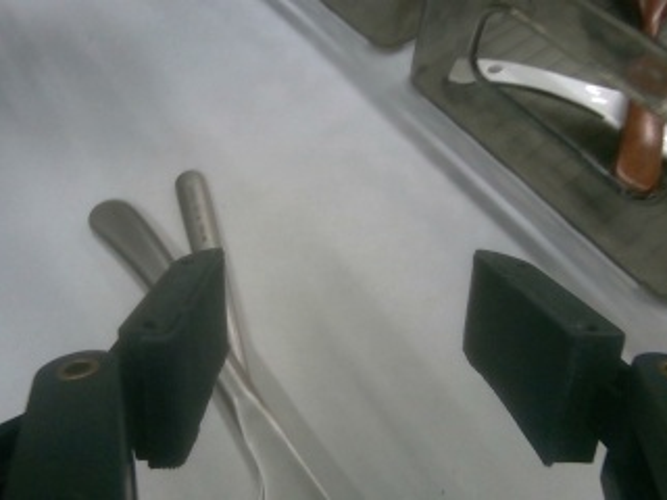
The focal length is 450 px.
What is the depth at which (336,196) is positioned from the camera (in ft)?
0.637

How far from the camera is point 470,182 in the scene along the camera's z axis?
0.654 ft

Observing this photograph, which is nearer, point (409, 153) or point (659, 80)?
point (659, 80)

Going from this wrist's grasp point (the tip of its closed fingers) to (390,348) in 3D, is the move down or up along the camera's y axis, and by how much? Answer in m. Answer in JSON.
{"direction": "down", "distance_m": 0.029}

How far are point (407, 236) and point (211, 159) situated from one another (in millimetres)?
93

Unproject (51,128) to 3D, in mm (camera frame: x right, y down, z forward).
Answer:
(-135, -58, 208)

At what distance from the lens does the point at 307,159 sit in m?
0.203

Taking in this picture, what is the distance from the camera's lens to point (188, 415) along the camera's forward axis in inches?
2.81

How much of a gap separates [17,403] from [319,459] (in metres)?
0.109

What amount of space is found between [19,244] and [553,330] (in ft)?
0.649

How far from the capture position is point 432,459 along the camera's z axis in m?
0.151

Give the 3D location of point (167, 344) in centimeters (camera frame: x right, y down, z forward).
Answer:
(-2.4, 1.4, 6.5)

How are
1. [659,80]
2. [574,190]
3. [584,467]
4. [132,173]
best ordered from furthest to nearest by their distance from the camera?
[132,173] > [574,190] > [584,467] > [659,80]

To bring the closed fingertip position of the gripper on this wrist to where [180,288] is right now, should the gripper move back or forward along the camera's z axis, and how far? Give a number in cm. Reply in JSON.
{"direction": "back", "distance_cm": 3.3}

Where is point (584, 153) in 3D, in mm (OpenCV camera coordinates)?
(88, -34, 164)

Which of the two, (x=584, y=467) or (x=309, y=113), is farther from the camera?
(x=309, y=113)

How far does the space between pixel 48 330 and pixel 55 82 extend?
13.3cm

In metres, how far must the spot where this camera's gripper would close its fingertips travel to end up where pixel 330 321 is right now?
0.061

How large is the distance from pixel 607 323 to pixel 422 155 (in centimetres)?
14.3

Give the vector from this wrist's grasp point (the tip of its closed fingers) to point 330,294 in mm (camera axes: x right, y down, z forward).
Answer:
(-3, 11, 62)

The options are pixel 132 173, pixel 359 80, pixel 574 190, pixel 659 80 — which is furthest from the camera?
pixel 359 80

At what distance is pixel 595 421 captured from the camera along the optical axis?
7.2 centimetres

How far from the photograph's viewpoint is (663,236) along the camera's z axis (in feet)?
0.517

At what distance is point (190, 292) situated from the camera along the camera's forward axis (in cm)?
7.8

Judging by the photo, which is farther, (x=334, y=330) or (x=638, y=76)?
(x=334, y=330)

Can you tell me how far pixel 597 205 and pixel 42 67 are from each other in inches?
10.45

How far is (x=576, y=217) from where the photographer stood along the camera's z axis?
0.602 feet
